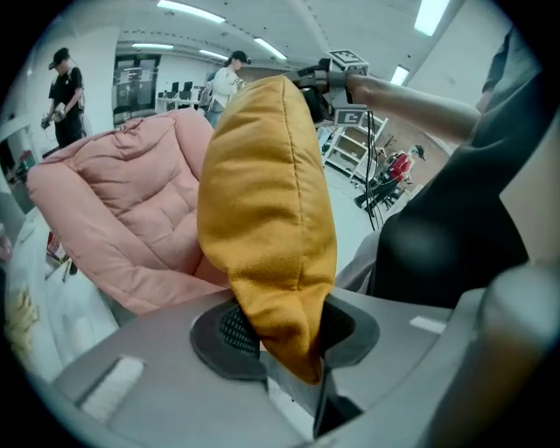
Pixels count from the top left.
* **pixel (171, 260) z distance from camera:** 35.4 cm.
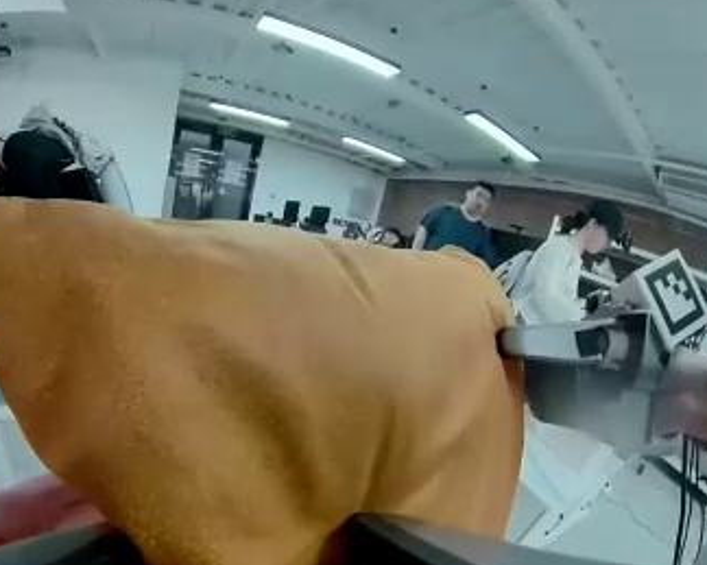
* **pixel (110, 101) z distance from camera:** 305.1 cm.
